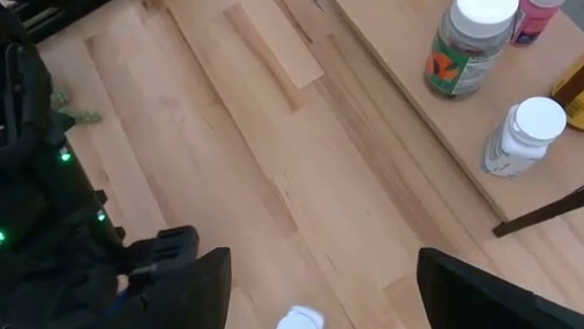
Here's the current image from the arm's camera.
**In a left-to-right scan of the image, is the white bottle located at x=533, y=124 met before or after the midpoint?**
after

**Does the left side of the frame lie nearer to the pink bottle located at x=533, y=9 than the right side does?**
no

**Is nudging the white bottle located at x=533, y=124 to the right in the camera frame the way to close the gap between it and the gripper?**
no

